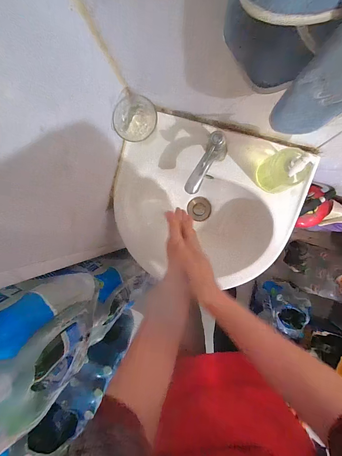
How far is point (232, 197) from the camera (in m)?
0.515
